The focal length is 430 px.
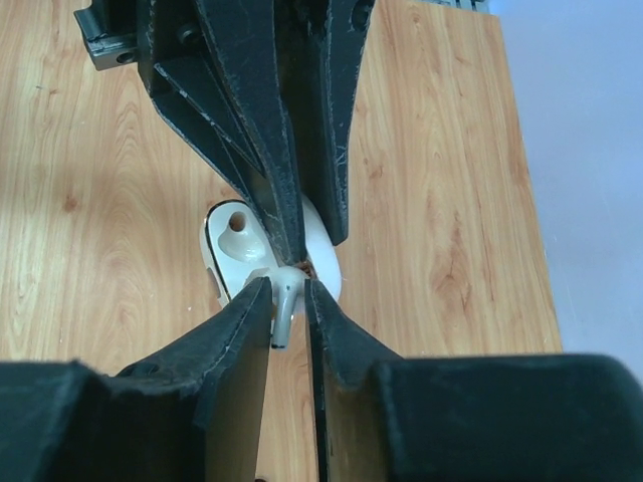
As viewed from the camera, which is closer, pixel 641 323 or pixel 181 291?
pixel 181 291

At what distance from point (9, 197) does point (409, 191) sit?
448mm

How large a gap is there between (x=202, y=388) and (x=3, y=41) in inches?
22.30

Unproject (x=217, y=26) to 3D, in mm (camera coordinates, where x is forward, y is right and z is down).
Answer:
(94, -23, -47)

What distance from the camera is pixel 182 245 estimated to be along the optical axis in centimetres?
45.6

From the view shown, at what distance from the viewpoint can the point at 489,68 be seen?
0.659m

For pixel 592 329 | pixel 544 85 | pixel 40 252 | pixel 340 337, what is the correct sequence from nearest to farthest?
pixel 340 337
pixel 40 252
pixel 592 329
pixel 544 85

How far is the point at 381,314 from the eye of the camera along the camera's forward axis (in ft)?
1.654

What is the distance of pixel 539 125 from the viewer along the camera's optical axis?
61.4cm

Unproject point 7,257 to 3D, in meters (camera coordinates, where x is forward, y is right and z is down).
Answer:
(0.403, -0.304, 0.016)

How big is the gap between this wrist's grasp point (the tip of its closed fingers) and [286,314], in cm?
0.8

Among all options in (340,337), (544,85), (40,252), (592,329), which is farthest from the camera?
(544,85)

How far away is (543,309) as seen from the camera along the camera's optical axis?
1.882 feet

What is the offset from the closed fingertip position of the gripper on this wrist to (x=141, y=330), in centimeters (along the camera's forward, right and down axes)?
(27.4, -16.9, 7.2)

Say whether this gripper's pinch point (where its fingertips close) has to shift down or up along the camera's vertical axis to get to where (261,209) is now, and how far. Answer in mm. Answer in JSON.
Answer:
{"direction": "up", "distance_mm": 28}

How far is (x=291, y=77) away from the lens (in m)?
0.132

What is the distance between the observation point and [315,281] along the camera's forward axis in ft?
0.453

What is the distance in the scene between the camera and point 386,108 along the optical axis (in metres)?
0.582

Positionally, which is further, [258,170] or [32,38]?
[32,38]

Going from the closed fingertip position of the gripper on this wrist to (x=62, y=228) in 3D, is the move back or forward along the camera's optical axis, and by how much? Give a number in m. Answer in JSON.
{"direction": "forward", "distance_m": 0.276}

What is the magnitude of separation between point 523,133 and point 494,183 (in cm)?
10.4

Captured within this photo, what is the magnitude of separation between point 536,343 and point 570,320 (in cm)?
5.2

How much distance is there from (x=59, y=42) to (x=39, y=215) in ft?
0.673

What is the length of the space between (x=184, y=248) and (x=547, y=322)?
18.33 inches

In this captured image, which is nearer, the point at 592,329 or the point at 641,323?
the point at 641,323

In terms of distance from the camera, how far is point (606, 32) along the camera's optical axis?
51.8 cm

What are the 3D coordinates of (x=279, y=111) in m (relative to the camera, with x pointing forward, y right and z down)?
(0.117, -0.011, -0.035)
